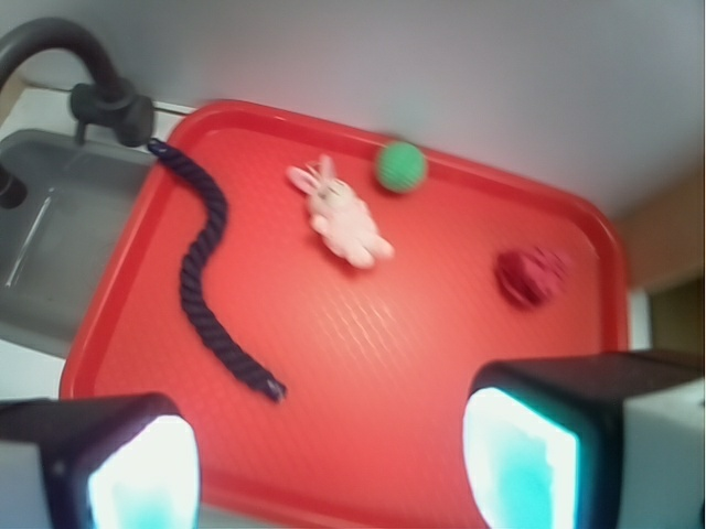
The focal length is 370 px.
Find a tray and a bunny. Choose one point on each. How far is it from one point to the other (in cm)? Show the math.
Tray: pixel (378, 349), depth ≈ 26.8 cm
Bunny: pixel (342, 219), depth ≈ 26.5 cm
Offset across the image ≈ 9.9 cm
Depth offset = 26.8 - 26.5 = 0.3 cm
Straight-line distance = sqrt(offset across the image^2 + depth offset^2) = sqrt(9.9^2 + 0.3^2) = 9.9 cm
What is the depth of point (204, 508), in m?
0.23
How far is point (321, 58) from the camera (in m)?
0.26
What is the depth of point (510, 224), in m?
0.31
